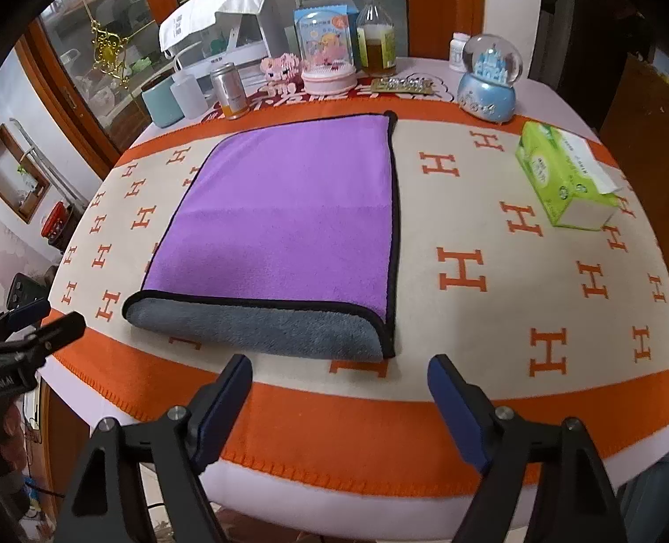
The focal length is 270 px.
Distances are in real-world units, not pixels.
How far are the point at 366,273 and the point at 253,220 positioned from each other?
5.57 inches

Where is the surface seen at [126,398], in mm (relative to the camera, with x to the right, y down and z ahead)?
(-237, 139, 213)

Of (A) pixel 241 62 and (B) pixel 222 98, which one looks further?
(A) pixel 241 62

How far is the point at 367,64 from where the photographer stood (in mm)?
433

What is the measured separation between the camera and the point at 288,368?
21.3 centimetres

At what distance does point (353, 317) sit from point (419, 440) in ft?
0.37

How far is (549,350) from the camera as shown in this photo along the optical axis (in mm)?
180

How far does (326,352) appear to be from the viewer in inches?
7.87

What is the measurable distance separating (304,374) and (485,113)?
439 millimetres

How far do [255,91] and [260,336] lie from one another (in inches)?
22.62

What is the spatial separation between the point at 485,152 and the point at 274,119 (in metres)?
0.34

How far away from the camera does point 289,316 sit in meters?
0.21

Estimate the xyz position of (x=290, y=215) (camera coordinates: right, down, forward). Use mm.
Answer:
(-48, -61, 285)

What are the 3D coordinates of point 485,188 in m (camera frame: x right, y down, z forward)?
(0.178, -0.101, 0.275)

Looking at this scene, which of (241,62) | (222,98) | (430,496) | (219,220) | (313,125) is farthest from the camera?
(241,62)

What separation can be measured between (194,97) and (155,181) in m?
0.25

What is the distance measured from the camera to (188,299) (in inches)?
9.46

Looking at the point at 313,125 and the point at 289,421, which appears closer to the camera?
the point at 289,421

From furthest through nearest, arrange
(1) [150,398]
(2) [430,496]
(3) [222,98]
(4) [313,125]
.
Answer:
(3) [222,98]
(4) [313,125]
(1) [150,398]
(2) [430,496]

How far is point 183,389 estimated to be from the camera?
0.700 ft

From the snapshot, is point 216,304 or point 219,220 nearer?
point 216,304

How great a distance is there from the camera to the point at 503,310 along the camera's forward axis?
207mm

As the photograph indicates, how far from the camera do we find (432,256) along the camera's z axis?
0.796 ft
